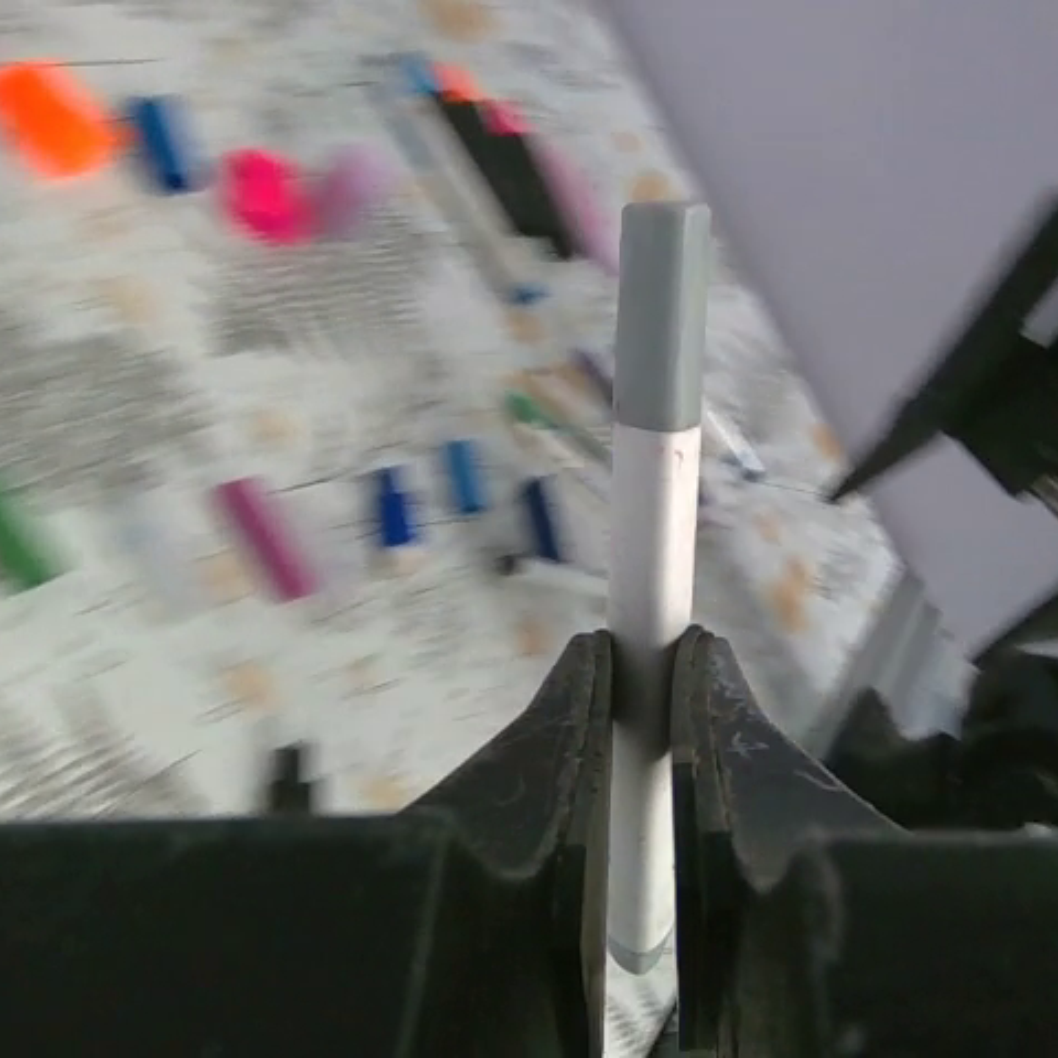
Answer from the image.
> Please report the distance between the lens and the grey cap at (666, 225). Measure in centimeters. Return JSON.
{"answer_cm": 11.2}
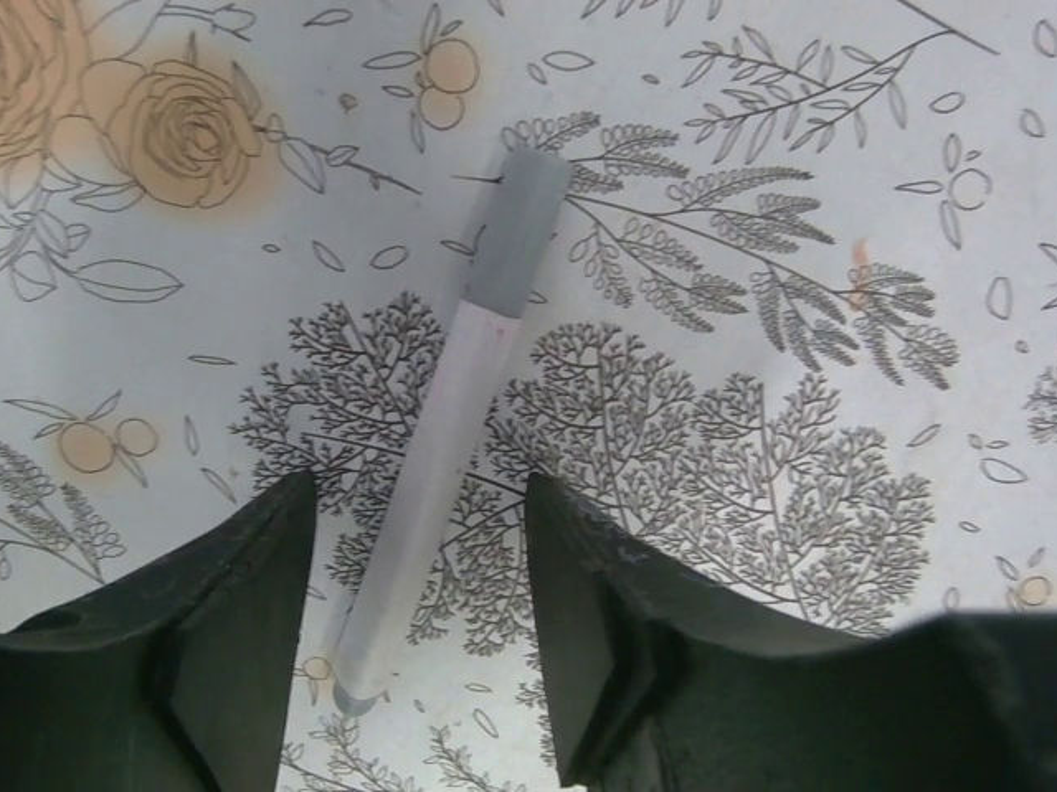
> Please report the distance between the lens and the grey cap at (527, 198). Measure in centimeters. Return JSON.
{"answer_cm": 13.8}
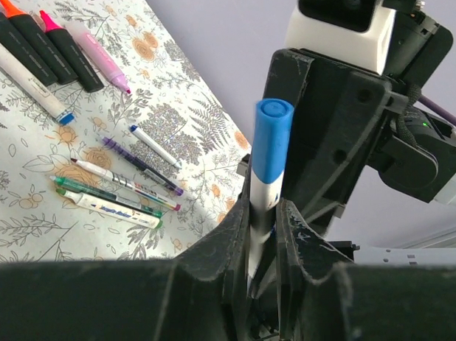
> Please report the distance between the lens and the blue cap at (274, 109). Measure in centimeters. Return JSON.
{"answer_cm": 10.3}
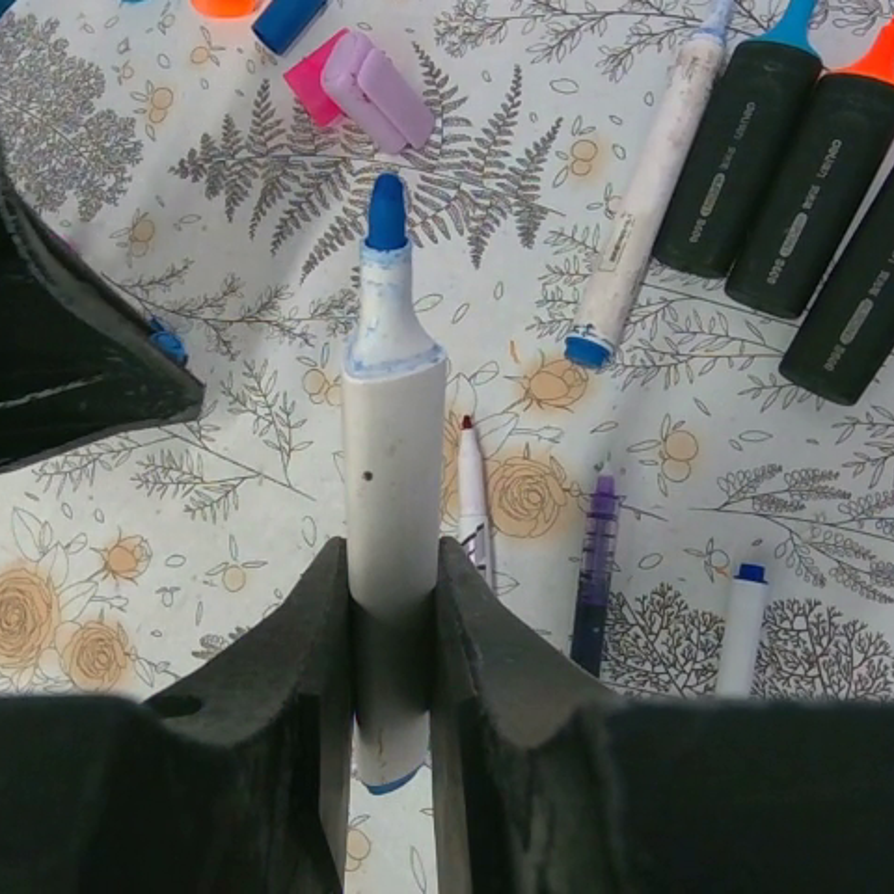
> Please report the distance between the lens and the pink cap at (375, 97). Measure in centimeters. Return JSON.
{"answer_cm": 27.4}
